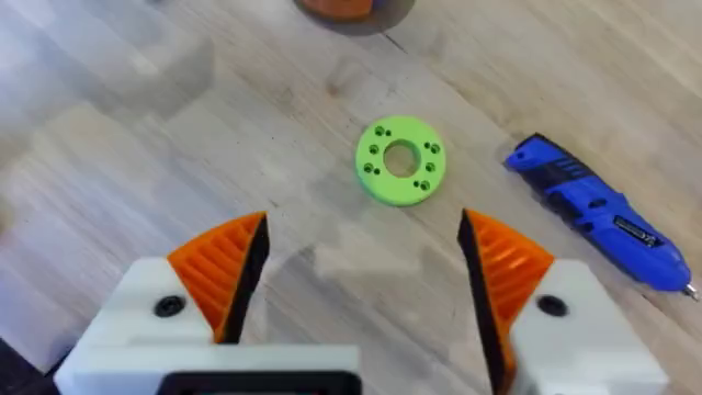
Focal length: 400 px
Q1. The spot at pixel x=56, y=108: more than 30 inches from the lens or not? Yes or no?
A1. No.

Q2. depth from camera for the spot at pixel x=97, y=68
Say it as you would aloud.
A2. Sixteen inches.

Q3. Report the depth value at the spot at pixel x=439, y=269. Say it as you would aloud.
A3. Sixteen inches.

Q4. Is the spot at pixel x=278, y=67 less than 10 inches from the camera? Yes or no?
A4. No.

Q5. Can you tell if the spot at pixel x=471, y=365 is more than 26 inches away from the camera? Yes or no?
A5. No.

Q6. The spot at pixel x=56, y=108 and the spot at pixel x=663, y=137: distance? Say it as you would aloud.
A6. Twenty-five inches.

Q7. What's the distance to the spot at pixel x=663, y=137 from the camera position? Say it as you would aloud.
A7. Seventeen inches.

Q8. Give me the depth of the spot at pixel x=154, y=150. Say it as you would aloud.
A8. Fifteen inches.

